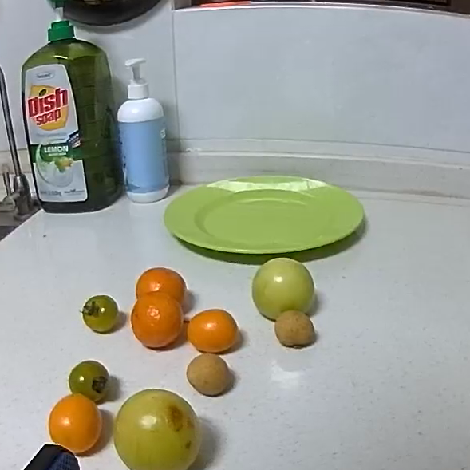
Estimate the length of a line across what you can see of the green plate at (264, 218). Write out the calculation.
True size ≈ 22.0 cm
Edges: (165, 223), (364, 210)
Size in the image = √((364 - 165)² + (223 - 210)²) = 199 px
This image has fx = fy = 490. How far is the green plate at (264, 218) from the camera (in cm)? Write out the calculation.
Depth = focal length × true size / size in the image = 490 × 22.0 / 199 = 54.2 cm
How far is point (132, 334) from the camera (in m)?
0.379
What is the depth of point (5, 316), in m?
0.398
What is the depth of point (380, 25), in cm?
55.0
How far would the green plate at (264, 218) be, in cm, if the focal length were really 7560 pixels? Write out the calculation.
Depth = focal length × true size / size in the image = 7560 × 22.0 / 199 = 835.8 cm
